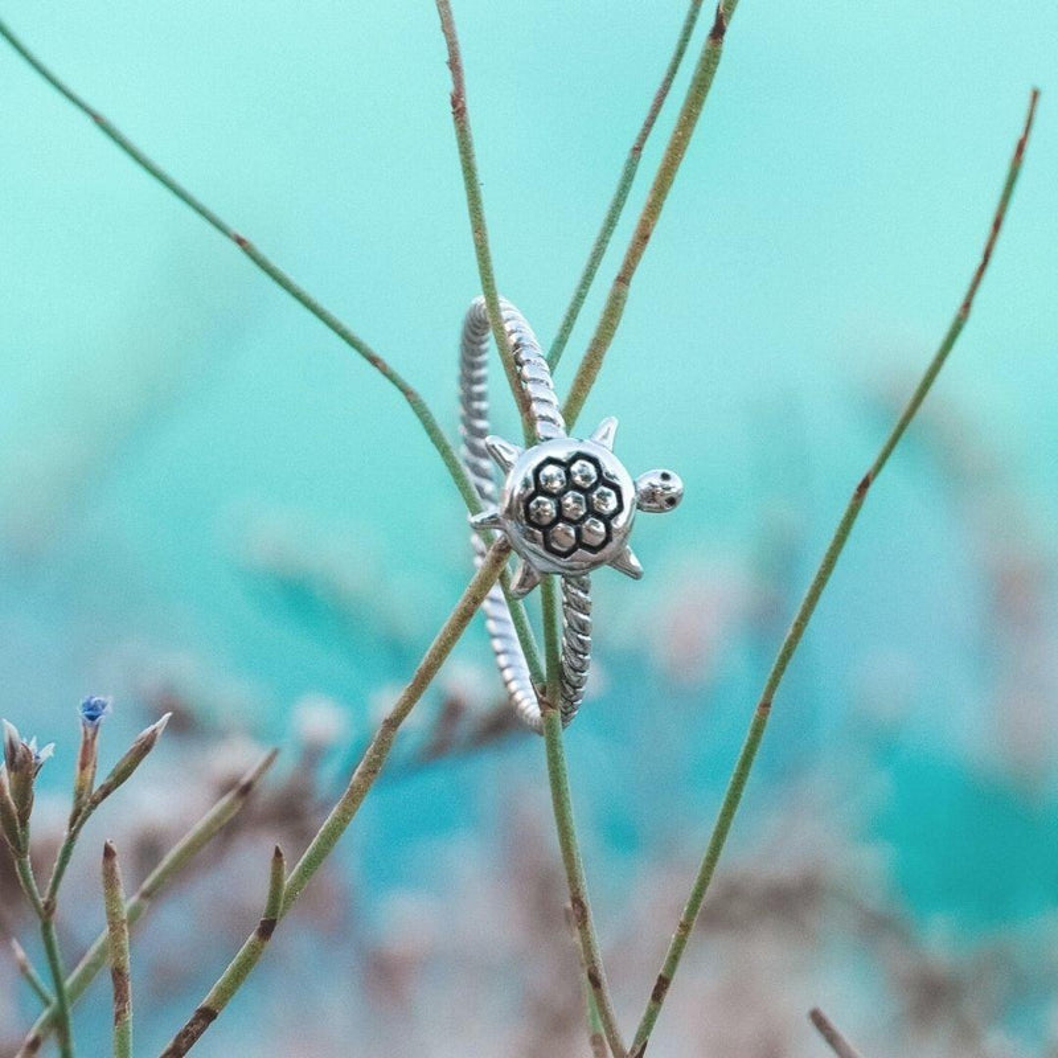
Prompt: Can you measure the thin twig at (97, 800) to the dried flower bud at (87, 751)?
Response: roughly 0.2 centimeters

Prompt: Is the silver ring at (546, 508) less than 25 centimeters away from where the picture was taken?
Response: yes

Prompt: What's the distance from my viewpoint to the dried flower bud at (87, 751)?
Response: roughly 9.2 centimeters

